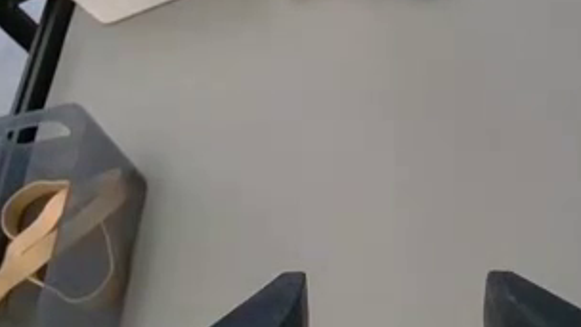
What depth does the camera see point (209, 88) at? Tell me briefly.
Around 53 centimeters.
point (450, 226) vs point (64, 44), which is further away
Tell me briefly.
point (64, 44)
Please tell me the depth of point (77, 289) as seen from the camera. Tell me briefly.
42 centimeters or so.
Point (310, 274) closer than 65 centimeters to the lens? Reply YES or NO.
YES
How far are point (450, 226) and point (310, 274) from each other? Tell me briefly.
That's roughly 10 centimeters.
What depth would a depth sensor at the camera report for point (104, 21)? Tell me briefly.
It's about 62 centimeters away.
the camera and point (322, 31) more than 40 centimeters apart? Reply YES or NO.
YES
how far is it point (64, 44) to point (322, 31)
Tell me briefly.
They're about 28 centimeters apart.
